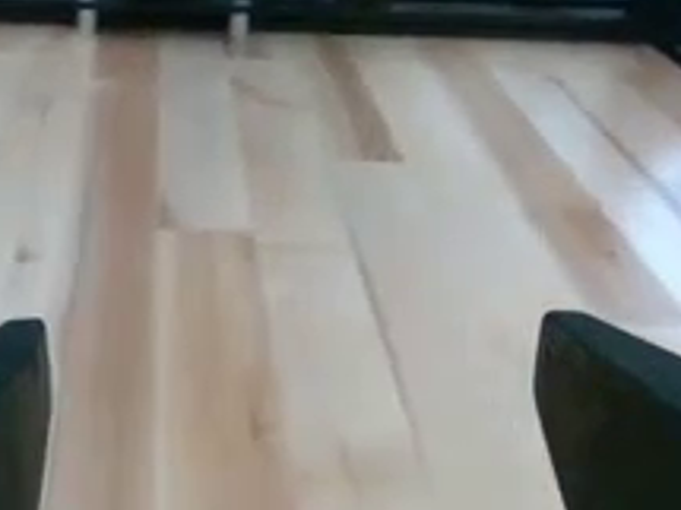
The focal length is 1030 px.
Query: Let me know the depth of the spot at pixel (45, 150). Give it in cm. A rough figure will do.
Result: Approximately 52 centimeters
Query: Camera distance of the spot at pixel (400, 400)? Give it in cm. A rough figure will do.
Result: Approximately 38 centimeters
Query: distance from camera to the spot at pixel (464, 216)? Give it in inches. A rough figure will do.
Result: Approximately 20 inches
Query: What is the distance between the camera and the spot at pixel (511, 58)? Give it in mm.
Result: Approximately 728 millimeters
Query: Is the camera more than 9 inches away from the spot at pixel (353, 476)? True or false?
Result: True
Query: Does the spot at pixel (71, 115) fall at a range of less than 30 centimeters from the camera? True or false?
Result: False
